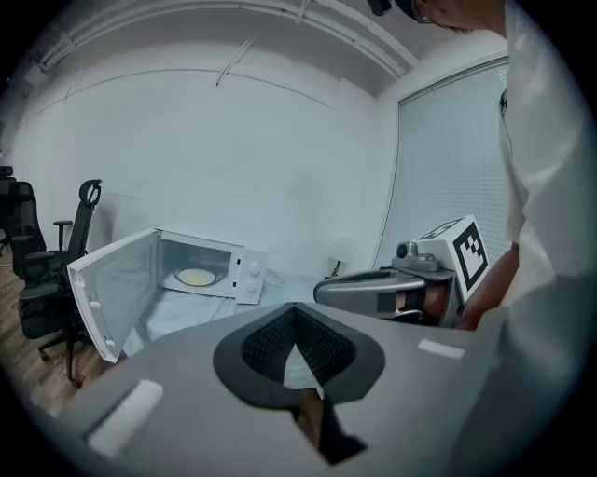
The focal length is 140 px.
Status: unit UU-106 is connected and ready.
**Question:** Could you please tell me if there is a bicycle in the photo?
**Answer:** No, there isn't.

**Question:** What's the extra depth of pixel [237, 211] beyond the plate at [197, 278]?
**Answer:** About 311 millimeters further away.

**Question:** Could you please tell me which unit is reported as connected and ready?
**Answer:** Unit UU-106.

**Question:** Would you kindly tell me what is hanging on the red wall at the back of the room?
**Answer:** The back wall is actually white.

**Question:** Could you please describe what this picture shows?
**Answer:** A wide-angle view over a grey gripper shows a white appliance with its door open on a table, office chairs to the left, and a person in a white top on the right beside another handheld device.

**Question:** I want to know how far pixel [261, 186] is from the camera.
**Answer:** Its depth is about 837 millimeters.

